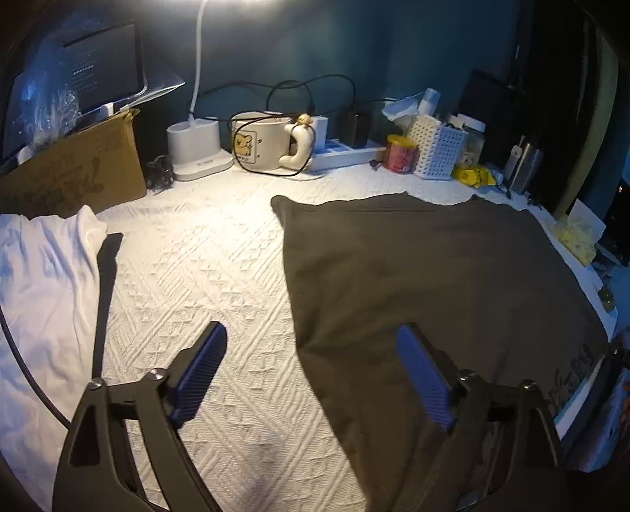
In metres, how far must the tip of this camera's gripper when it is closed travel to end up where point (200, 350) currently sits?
0.065

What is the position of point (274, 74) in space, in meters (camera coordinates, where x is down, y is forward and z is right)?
(-0.300, 0.307, -0.064)

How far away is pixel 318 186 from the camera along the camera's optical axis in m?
0.334

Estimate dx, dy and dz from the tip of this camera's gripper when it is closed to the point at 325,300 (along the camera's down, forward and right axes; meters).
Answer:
(-0.002, 0.059, 0.009)

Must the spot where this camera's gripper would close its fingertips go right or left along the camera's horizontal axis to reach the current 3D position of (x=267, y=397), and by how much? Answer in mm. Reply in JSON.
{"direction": "left", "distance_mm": 31}

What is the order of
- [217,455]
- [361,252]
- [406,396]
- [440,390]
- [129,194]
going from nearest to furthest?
[440,390]
[217,455]
[406,396]
[361,252]
[129,194]

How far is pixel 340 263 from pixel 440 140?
326mm

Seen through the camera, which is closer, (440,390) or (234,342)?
(440,390)

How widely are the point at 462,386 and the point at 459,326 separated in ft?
0.509

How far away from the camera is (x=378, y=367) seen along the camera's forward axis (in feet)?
0.514

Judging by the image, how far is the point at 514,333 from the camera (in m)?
0.180

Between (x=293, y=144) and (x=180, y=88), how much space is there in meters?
0.213

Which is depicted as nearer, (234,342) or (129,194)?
(234,342)

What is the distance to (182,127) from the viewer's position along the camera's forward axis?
30.2 centimetres

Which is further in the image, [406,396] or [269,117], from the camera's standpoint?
[269,117]

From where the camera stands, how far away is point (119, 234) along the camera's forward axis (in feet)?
0.700

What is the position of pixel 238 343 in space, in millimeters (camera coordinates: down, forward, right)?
(62, 164, -55)

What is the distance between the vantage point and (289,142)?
34.1 centimetres

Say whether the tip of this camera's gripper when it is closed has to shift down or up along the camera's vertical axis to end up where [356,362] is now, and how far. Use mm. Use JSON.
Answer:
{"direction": "down", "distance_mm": 38}

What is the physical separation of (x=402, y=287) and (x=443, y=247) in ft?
0.294

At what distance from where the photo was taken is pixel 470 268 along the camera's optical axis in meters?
0.240

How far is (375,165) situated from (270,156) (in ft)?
0.619

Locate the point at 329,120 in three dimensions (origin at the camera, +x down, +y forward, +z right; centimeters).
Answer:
(-24.6, 38.0, 2.7)

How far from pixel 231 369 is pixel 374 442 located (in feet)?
0.350

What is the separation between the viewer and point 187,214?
10.03 inches

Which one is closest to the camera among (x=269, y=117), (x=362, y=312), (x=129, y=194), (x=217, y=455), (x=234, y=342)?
(x=217, y=455)

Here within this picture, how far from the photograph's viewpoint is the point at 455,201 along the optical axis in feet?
1.201
